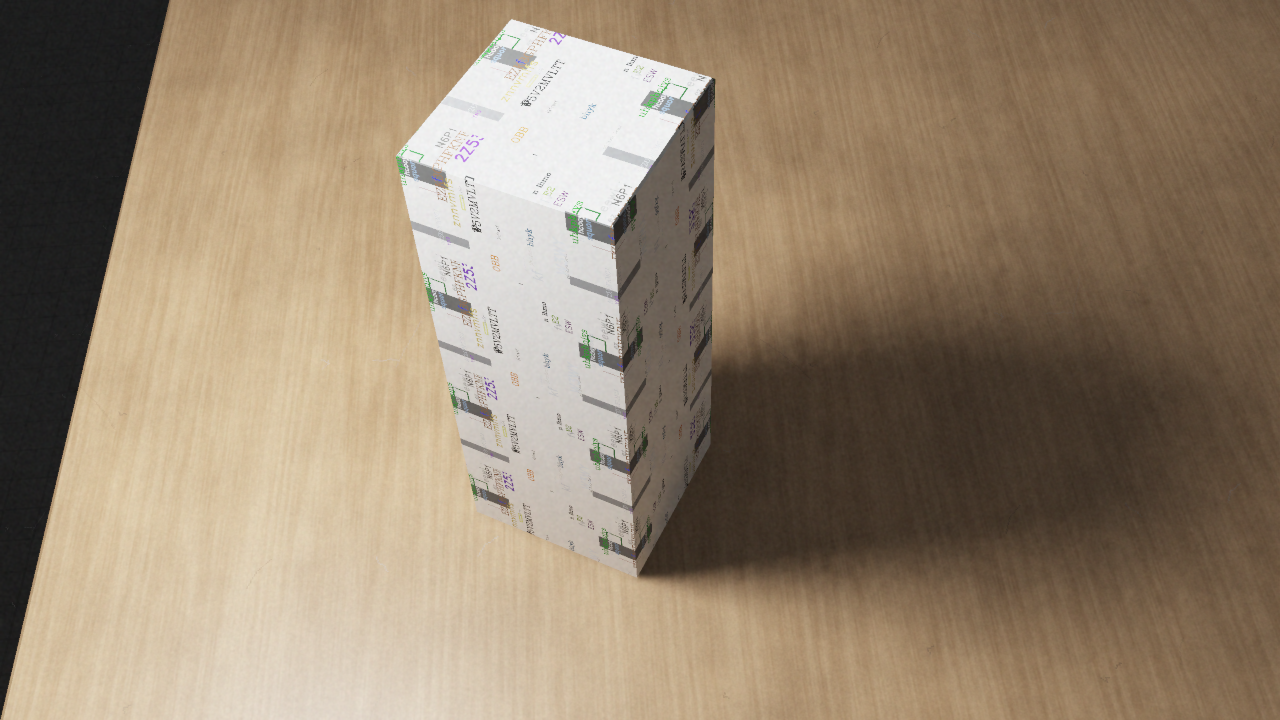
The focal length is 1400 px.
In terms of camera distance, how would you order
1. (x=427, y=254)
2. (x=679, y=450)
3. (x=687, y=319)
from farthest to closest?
(x=679, y=450)
(x=687, y=319)
(x=427, y=254)

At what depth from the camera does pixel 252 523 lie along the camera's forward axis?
21.73 inches

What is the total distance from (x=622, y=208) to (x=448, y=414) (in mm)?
220

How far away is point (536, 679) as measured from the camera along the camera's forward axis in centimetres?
50.6

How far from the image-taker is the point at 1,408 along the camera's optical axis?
4.517 feet

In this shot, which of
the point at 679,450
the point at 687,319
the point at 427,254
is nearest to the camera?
the point at 427,254

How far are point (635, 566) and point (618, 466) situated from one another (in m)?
0.06

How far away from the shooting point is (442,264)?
1.419ft

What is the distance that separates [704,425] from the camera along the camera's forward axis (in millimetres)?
548

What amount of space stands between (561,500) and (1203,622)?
23.9 cm

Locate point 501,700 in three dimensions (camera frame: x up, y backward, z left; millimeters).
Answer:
(-122, -502, 50)

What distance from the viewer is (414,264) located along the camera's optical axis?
63.6cm

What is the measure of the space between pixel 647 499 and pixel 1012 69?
336 mm

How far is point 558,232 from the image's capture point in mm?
394

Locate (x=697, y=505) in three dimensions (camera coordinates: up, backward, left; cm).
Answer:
(-5.7, -55.0, -2.3)

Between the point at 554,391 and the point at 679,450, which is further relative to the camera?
the point at 679,450

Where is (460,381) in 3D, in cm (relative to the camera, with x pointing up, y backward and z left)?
(-0.7, -48.1, 6.2)

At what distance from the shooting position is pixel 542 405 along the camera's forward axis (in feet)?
1.53

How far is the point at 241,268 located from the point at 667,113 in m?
0.30

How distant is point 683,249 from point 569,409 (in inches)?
2.58

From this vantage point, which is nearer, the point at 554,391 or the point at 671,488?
the point at 554,391

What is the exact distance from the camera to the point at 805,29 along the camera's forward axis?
0.73m
